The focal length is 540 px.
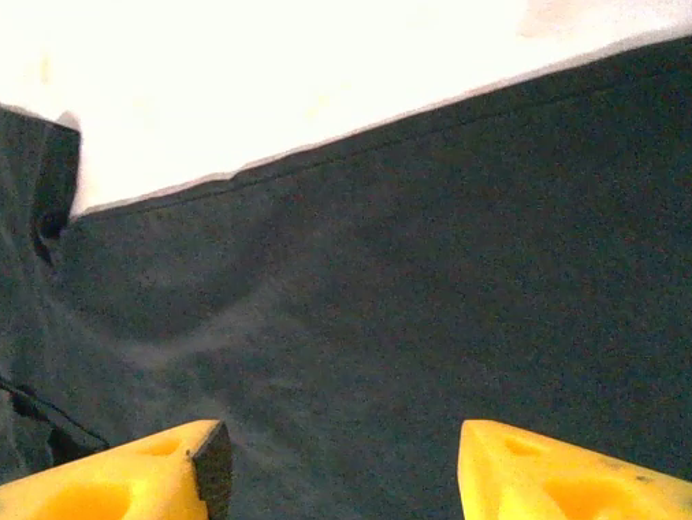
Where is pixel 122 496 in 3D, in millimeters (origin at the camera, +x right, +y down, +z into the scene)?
(-30, 31, 72)

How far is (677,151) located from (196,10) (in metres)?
0.245

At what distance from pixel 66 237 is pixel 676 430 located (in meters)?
0.367

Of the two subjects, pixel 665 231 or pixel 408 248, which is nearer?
pixel 665 231

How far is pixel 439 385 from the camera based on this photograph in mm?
224

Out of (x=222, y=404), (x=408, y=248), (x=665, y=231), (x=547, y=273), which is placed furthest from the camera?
(x=222, y=404)

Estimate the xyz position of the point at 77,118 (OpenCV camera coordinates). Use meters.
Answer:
(-0.182, -0.096, 0.358)

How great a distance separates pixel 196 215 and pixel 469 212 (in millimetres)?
159

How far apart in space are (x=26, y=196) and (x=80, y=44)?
12.4 centimetres

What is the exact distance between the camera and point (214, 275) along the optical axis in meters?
0.295

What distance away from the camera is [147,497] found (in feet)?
0.218

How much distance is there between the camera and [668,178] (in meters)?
0.173

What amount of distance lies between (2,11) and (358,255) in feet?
1.219

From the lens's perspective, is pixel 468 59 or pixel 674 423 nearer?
pixel 674 423

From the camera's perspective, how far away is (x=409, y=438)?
0.768 feet

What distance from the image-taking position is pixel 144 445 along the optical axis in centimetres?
8.1

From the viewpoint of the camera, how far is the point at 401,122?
22.5 centimetres

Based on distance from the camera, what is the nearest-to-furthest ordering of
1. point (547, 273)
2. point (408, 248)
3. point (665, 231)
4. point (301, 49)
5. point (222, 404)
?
point (665, 231), point (547, 273), point (408, 248), point (301, 49), point (222, 404)

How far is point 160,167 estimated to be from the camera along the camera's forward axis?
314mm

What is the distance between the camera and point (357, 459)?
9.85 inches

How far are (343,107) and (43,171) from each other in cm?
24.6

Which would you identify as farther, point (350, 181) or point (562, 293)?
point (350, 181)

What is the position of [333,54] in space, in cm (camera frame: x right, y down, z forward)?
(-0.6, -9.4, 24.2)
